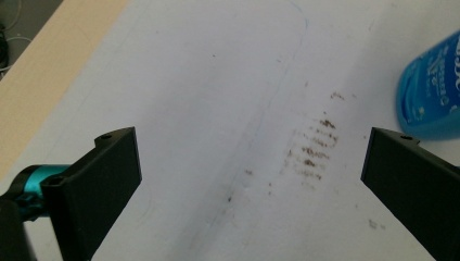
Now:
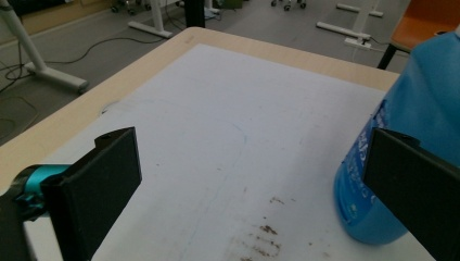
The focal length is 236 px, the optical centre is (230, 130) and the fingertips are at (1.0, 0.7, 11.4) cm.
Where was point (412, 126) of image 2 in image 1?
out of view
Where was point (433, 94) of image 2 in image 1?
out of view
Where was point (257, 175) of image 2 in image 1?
[319, 68]
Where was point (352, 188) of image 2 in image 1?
[427, 92]
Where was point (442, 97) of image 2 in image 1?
out of view
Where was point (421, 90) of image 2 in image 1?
out of view
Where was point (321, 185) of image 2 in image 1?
[385, 80]
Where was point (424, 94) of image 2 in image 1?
out of view
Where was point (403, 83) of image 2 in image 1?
out of view
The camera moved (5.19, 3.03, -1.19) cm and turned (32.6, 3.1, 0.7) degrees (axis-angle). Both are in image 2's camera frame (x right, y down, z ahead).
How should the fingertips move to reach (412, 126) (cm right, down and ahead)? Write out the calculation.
Match in image 1: out of view, so can't triangulate
Depth ~ 14.5 cm
Right of the camera = (x - centre x) * depth / focal length = (412 - 230) * 14.5 / 236 = 11.2 cm
Down from the camera = (y - centre y) * depth / focal length = (126 - 130) * 14.5 / 236 = -0.2 cm
From the fingertips = (right, down, depth) - fingertips = (11.2, -0.2, 14.5) - (1.0, 0.7, 11.4) = (10.2, -0.9, 3.1) cm
Between the fingers? no
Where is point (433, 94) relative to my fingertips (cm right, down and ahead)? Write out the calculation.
Match in image 1: out of view, so can't triangulate
Depth ~ 13.1 cm
Right of the camera = (x - centre x) * depth / focal length = (433 - 230) * 13.1 / 236 = 11.3 cm
Down from the camera = (y - centre y) * depth / focal length = (94 - 130) * 13.1 / 236 = -2.0 cm
From the fingertips = (right, down, depth) - fingertips = (11.3, -2.0, 13.1) - (1.0, 0.7, 11.4) = (10.3, -2.7, 1.7) cm
Between the fingers? no
